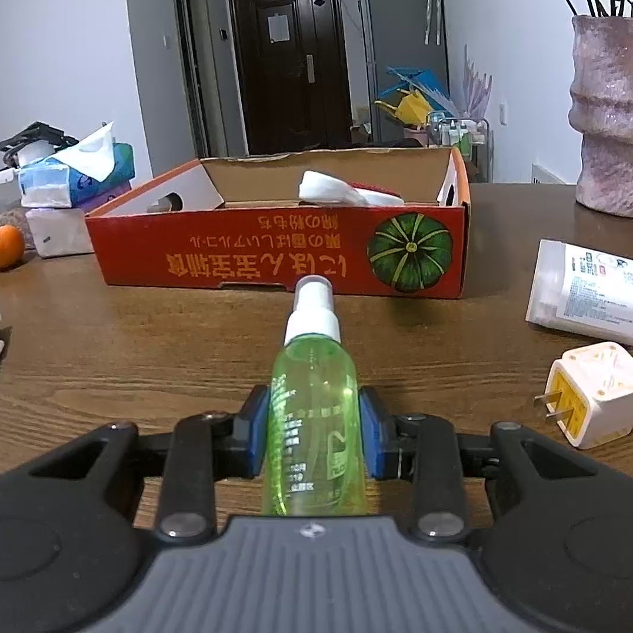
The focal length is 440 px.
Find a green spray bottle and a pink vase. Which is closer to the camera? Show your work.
Green spray bottle: at (315, 398), depth ≈ 12.4 cm
Pink vase: at (619, 116), depth ≈ 37.6 cm
Compare the depths: 12.4 < 37.6
Answer: green spray bottle
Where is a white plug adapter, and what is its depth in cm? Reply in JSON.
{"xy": [602, 395], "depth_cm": 16.1}
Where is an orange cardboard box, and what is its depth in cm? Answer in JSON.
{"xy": [278, 251], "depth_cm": 32.6}
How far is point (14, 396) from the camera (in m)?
0.25
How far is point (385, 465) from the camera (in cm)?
9.4
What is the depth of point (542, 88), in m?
1.19
